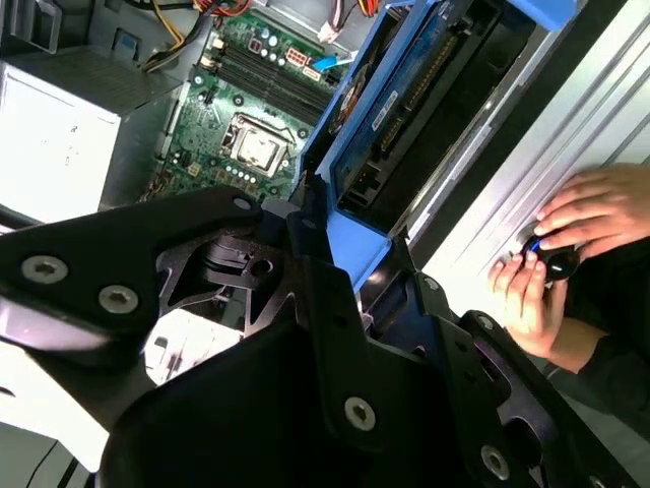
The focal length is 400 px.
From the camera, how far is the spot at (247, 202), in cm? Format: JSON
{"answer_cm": 10.9}
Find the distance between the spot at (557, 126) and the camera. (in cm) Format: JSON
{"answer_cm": 44.8}
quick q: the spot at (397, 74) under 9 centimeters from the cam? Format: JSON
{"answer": false}
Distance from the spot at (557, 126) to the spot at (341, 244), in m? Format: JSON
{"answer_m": 0.420}
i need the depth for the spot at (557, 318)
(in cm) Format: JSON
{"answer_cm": 50.9}
